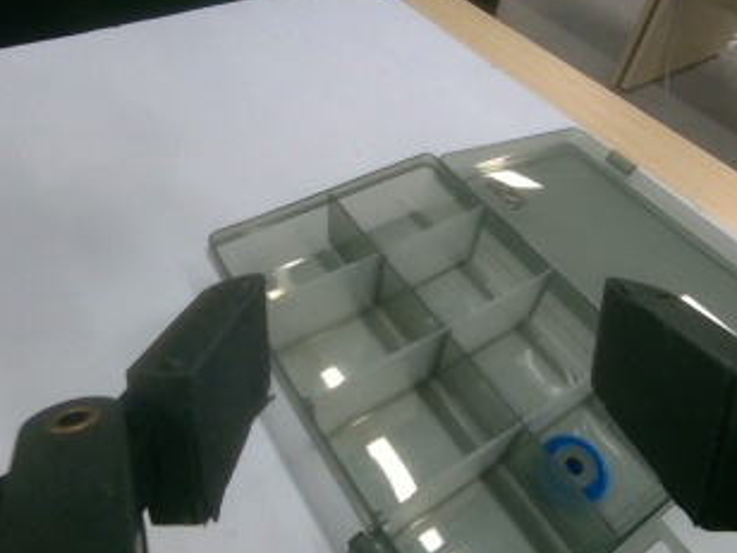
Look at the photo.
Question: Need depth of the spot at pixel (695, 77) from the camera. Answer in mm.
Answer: 1789 millimetres

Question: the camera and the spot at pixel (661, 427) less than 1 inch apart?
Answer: no

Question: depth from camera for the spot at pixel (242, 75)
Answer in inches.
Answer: 15.6 inches

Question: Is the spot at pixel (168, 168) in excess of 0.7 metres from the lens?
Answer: no

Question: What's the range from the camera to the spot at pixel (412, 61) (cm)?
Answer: 42.6 centimetres

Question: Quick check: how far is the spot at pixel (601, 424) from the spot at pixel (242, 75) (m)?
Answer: 0.341 metres

